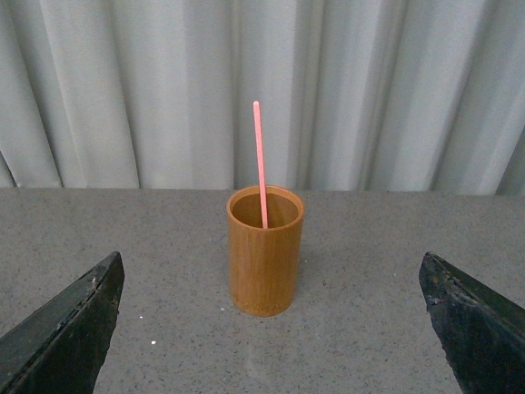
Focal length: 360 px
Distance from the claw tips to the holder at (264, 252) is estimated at 10.5 in.
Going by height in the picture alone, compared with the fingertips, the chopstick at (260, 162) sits higher.
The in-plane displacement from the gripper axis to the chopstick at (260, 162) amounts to 0.8 in right and 4.7 in down.
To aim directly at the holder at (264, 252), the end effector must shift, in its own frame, down.
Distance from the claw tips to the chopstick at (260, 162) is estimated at 12.3 in.
